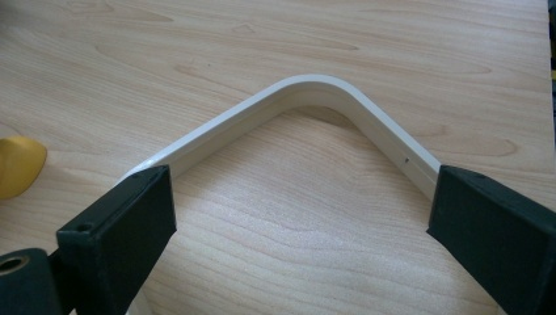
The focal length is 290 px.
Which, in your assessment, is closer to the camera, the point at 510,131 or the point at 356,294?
the point at 356,294

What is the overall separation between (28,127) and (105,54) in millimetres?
88

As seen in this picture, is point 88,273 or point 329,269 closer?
point 88,273

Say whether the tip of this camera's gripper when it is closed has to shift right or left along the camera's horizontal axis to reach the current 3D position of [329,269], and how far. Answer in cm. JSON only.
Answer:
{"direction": "right", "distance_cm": 2.0}

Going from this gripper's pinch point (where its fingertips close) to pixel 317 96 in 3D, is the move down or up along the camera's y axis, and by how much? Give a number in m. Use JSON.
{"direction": "up", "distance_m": 0.049}

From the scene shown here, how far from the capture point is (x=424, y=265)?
0.155m

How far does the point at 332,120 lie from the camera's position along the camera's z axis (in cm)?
20.3

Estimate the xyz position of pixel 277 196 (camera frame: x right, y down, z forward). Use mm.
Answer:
(0, 25, 181)

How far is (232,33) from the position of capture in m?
0.255

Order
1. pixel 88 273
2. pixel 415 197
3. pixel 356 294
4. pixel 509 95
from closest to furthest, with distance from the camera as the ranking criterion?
pixel 88 273 → pixel 356 294 → pixel 415 197 → pixel 509 95

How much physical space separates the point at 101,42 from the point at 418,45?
283 millimetres

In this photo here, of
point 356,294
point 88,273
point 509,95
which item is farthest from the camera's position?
point 509,95

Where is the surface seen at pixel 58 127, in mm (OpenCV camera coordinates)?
(-174, -23, 225)

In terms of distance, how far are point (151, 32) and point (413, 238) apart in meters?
0.276

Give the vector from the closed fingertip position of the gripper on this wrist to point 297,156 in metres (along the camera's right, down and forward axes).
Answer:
(0.004, -0.007, 0.080)

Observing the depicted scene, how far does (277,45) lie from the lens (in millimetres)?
242

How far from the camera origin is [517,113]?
192 millimetres

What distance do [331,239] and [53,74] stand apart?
0.277 meters

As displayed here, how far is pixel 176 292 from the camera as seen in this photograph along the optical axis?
0.530 ft

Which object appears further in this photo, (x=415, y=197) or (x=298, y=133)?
(x=298, y=133)

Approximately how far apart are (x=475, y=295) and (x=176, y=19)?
0.312 m

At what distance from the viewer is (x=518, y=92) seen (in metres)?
0.199

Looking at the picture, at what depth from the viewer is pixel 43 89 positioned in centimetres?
24.6

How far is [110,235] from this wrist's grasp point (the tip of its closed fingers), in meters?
0.069

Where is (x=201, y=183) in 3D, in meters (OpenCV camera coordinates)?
(-0.051, 0.017, 0.191)

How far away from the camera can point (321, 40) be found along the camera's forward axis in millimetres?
240

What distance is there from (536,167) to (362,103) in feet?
0.378
